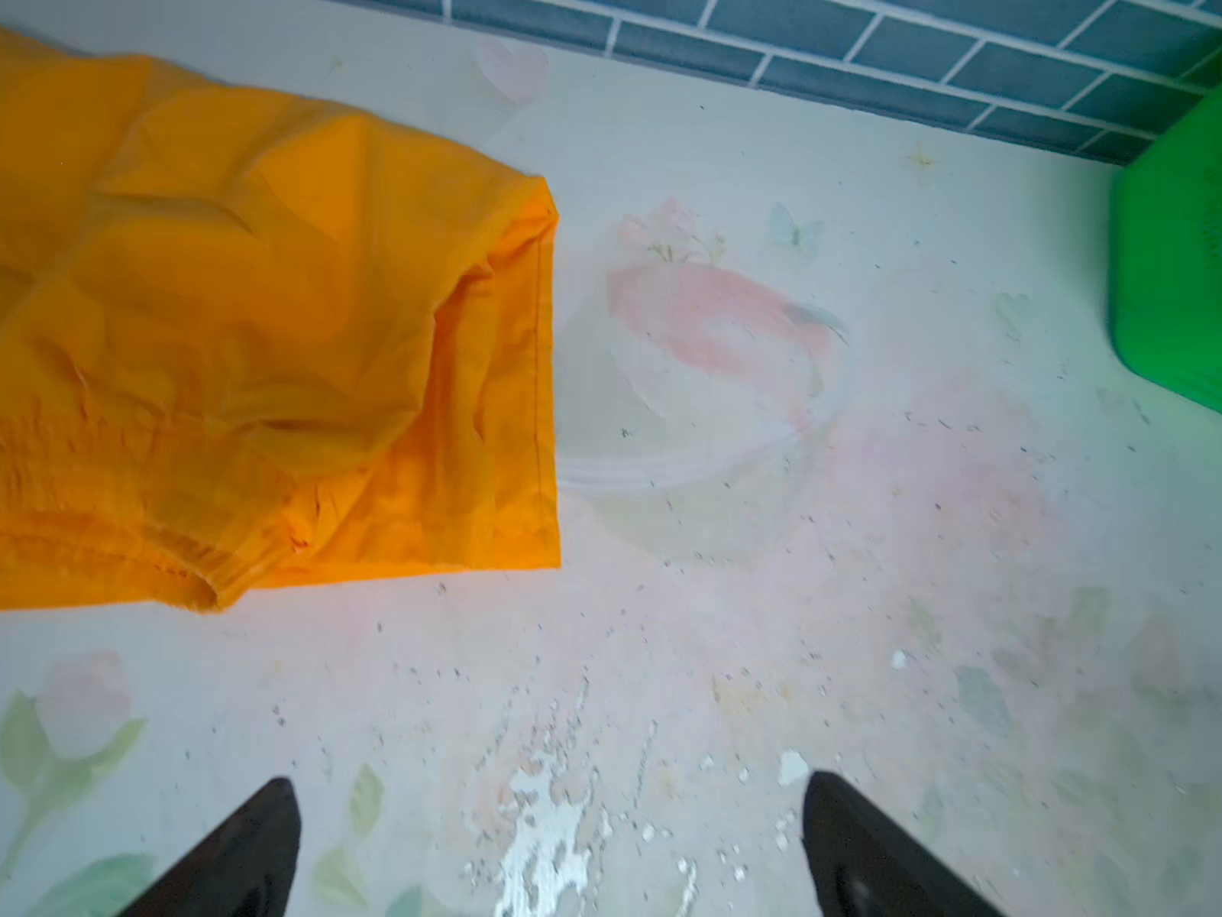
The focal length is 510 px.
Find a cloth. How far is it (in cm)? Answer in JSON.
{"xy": [198, 377], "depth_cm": 24.3}
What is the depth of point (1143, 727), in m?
0.37
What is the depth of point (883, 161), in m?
0.42
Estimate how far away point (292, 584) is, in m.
0.27
